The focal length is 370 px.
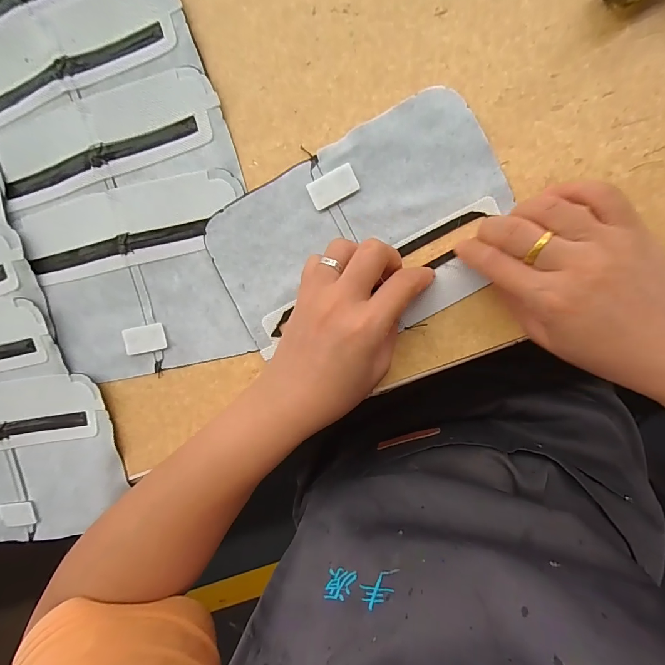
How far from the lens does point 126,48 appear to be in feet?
0.868

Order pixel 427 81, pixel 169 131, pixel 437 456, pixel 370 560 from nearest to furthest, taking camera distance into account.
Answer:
1. pixel 370 560
2. pixel 427 81
3. pixel 169 131
4. pixel 437 456

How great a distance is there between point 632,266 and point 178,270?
279 millimetres

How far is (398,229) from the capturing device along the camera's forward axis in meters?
0.248

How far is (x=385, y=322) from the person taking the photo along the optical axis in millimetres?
205

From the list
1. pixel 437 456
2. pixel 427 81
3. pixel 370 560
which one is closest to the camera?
pixel 370 560

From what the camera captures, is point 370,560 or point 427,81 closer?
point 370,560

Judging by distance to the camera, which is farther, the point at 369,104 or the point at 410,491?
the point at 410,491

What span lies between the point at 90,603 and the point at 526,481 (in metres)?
0.324

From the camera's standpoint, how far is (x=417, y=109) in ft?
0.794

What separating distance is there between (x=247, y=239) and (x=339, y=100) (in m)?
0.111

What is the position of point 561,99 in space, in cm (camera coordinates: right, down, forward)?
(14.5, -14.5, 22.8)

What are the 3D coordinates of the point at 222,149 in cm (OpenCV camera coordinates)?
(-7.4, -12.4, 26.4)

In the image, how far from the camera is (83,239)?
0.932 ft

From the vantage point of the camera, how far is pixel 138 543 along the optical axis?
0.227 meters

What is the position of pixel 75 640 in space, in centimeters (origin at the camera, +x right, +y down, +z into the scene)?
(-13.7, 16.6, 20.0)

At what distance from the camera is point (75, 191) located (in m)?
0.280

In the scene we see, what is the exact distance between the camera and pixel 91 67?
0.895ft

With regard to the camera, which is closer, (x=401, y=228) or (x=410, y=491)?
(x=401, y=228)

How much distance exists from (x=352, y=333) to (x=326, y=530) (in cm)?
13.3

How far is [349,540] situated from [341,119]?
27.3 centimetres

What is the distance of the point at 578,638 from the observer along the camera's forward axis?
16.0cm

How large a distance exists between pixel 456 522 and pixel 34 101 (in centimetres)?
42.4
